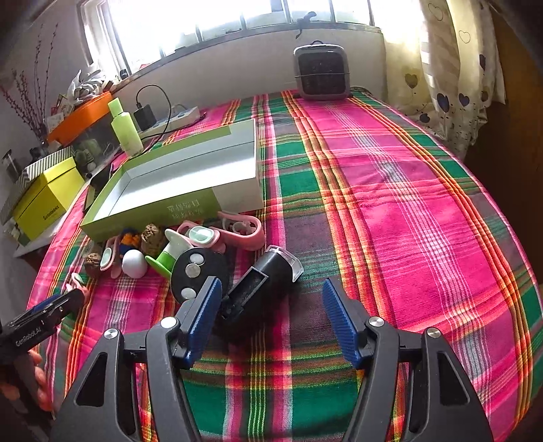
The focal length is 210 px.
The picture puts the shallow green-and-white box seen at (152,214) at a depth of 18.5 cm.
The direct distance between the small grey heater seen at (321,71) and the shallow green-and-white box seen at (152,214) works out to 41.1 cm.
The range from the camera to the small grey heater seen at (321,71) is 33.5 cm.
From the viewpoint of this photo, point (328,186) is 19.6 cm away.
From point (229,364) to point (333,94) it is 48.1 cm.
